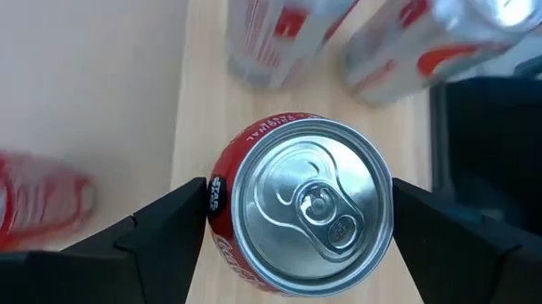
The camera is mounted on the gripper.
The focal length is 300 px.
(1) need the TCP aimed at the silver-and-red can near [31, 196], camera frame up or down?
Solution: Down
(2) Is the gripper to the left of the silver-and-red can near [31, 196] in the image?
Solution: No
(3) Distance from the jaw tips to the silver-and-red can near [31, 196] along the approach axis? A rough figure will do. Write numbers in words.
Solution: Four centimetres
